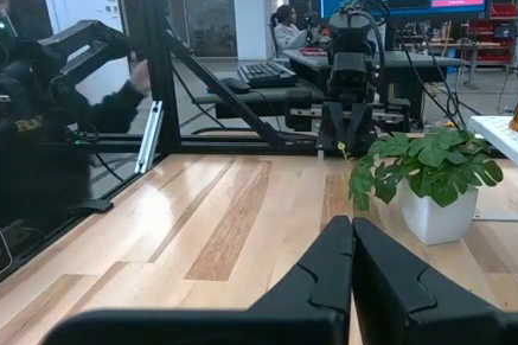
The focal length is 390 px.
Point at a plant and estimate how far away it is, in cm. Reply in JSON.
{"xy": [445, 163], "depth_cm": 39.4}
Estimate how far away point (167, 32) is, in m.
0.71
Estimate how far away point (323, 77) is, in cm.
109.3
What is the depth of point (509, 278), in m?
0.39
